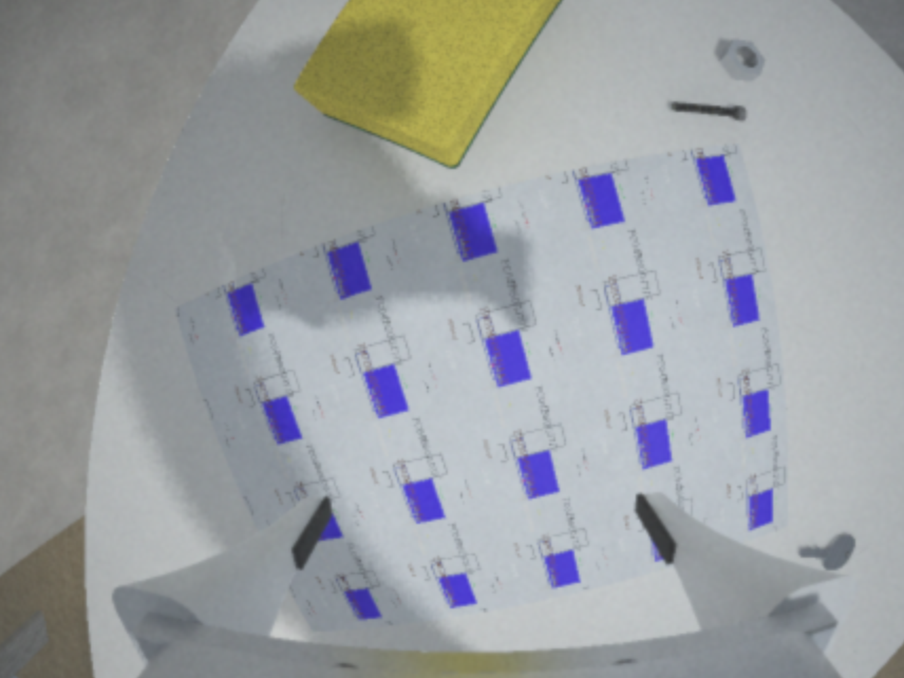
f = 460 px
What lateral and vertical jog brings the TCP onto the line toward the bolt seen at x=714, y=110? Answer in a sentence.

To aim the arm at the bolt seen at x=714, y=110, jog it 10.7 centimetres to the right and 13.9 centimetres up.

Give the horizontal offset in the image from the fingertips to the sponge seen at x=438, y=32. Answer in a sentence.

Laterally, the sponge seen at x=438, y=32 lies away from the gripper tips by 1.7 centimetres to the left.

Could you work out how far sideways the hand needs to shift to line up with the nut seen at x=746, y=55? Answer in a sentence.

To be in line with the nut seen at x=746, y=55, the fingertips should slide 13.0 centimetres to the right.

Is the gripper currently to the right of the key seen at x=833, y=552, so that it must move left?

No.

